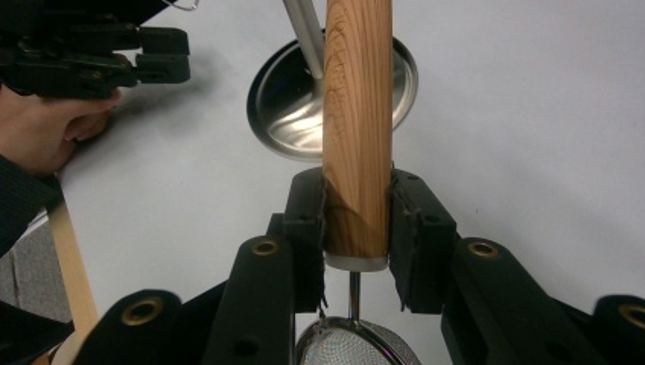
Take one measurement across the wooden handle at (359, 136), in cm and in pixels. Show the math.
Actual size: about 1.9 cm
Endpoints: (324, 136), (390, 136)
Size in pixels = 390 - 324 = 66 px
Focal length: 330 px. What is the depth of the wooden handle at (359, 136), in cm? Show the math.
Distance = focal length * actual size / size in pixels = 330 * 1.9 / 66 = 9.5 cm
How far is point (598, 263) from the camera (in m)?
0.179
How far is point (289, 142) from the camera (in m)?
0.265
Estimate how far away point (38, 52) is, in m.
0.236
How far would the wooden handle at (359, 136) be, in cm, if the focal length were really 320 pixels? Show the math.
Distance = focal length * actual size / size in pixels = 320 * 1.9 / 66 = 9.2 cm
